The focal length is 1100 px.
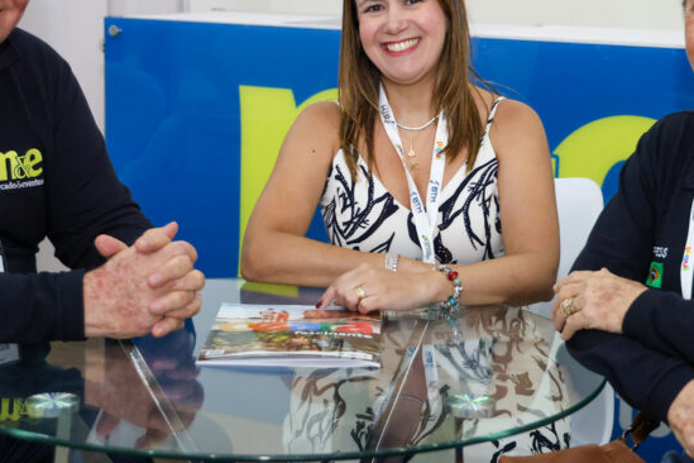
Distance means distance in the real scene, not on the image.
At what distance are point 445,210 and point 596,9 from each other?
255 cm

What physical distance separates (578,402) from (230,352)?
572 millimetres

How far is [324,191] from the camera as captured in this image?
2.58 m

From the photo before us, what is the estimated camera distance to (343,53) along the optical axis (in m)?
2.63

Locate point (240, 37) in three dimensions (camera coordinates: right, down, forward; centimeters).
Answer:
(-37, -67, 377)

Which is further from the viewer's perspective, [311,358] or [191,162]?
[191,162]

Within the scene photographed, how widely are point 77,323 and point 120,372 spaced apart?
136 mm

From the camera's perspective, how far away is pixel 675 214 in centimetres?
198

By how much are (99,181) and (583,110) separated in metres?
1.60

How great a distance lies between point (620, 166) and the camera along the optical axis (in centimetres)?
330

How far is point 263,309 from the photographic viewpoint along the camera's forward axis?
214cm

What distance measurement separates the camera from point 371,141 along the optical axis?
2.55 metres

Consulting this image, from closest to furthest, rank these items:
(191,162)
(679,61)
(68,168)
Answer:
(68,168), (679,61), (191,162)

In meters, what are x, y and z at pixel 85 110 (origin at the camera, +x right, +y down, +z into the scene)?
(-0.57, -0.26, 2.38)

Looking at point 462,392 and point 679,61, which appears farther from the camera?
point 679,61

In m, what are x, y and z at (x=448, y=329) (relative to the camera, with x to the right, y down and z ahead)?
(0.19, 0.18, 2.07)

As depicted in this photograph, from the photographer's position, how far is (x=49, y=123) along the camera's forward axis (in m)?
2.29

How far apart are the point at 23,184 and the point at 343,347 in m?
0.80

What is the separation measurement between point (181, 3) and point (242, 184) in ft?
6.67

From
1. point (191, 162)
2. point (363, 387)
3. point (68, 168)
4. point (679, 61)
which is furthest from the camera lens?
point (191, 162)

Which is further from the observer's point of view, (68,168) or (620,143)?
(620,143)

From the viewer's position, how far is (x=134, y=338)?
6.51ft

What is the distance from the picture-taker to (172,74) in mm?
3954
